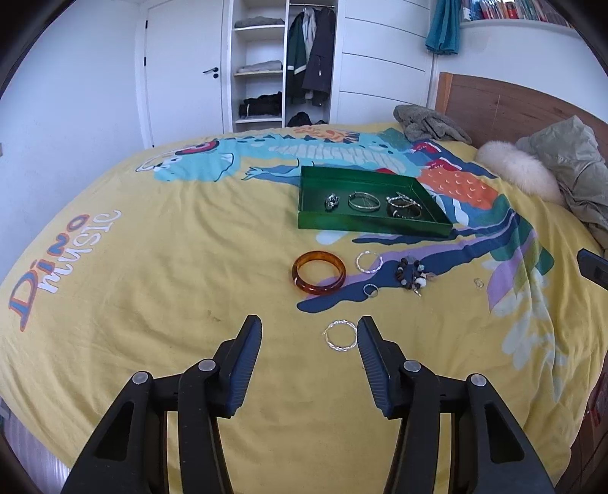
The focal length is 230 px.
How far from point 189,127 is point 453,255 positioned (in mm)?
2389

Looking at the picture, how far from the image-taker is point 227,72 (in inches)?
44.14

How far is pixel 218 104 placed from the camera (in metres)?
1.69

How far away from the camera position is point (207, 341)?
0.24m

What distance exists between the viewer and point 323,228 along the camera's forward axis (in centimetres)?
39.8

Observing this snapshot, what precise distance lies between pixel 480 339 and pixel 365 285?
18.8cm

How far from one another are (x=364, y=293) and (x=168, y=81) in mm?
2501

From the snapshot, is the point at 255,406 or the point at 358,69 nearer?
the point at 255,406

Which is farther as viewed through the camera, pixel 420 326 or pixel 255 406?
pixel 420 326

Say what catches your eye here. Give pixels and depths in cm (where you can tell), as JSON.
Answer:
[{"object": "open wardrobe", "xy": [281, 65], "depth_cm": 123.2}, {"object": "silver hoop", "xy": [369, 262]}, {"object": "door", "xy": [182, 72]}, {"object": "small ring", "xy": [371, 291]}, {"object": "shallow green tray", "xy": [312, 222], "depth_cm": 39.0}, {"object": "beaded bracelet", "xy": [412, 276]}]

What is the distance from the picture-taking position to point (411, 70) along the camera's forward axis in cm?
114.1

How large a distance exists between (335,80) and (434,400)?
1.71 meters

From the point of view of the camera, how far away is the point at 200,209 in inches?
16.94

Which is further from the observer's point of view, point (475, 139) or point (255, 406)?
point (475, 139)

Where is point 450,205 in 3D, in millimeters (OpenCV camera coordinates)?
(334, -127, 472)

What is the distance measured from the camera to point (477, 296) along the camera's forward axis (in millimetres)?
298

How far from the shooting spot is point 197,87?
5.050 ft

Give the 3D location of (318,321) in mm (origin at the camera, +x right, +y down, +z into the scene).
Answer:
(11, 74, 272)
